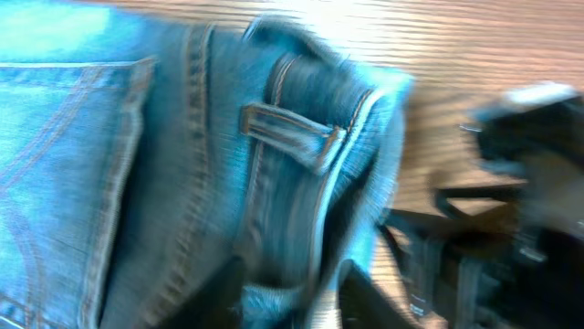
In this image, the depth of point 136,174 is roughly 20 cm.
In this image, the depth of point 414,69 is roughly 23 cm.
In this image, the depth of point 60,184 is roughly 19 cm.
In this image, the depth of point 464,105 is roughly 25 cm.
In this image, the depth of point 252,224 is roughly 18 cm.
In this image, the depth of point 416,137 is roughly 25 cm.
